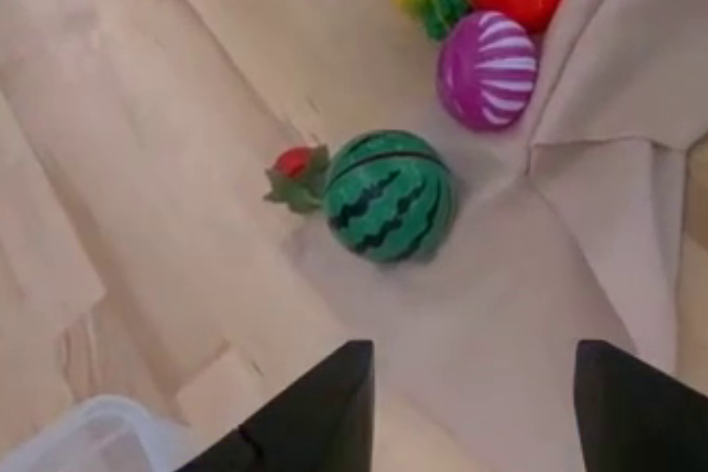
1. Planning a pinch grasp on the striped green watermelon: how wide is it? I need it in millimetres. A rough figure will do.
59 mm
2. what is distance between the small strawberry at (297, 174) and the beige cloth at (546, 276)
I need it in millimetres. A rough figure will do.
135 mm
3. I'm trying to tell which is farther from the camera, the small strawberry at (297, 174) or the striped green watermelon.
The small strawberry
